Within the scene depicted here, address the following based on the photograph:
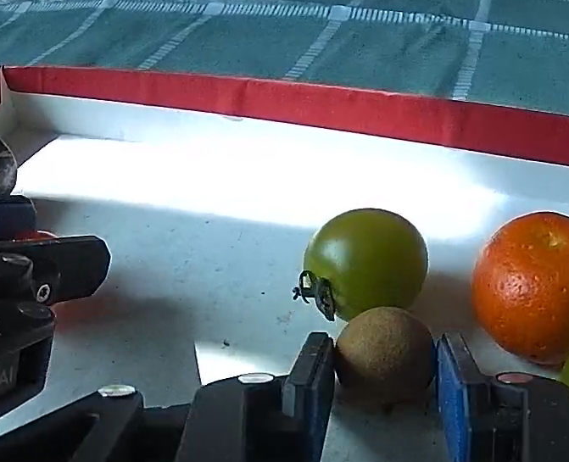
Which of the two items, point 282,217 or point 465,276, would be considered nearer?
point 465,276

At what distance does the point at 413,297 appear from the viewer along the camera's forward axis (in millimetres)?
181

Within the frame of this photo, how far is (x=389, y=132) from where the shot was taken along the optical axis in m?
0.240

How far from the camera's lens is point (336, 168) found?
24.9cm

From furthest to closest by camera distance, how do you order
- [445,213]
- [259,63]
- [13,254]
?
[259,63], [445,213], [13,254]

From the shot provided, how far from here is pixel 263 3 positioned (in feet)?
1.386

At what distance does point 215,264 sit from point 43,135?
0.140 m

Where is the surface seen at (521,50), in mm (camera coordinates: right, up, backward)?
(139, 107, -346)

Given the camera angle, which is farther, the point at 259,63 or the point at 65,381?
the point at 259,63

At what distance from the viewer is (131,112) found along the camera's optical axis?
0.915 ft

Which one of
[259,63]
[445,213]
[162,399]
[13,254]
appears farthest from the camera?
[259,63]

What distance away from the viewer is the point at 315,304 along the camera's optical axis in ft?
0.657

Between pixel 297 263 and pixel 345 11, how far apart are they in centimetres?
24.0

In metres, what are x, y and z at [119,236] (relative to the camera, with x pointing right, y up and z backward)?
(-0.062, -0.003, -0.234)

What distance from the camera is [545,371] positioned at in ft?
0.552

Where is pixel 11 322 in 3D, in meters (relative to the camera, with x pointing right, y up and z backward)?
(-0.054, -0.018, -0.116)

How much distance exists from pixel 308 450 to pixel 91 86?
23.2cm

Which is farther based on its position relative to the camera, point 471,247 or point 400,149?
point 400,149

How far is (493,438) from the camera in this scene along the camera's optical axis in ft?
0.304

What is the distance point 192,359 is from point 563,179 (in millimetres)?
149

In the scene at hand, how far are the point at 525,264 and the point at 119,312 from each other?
0.127 meters

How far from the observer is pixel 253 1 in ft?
1.383

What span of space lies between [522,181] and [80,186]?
0.181 m
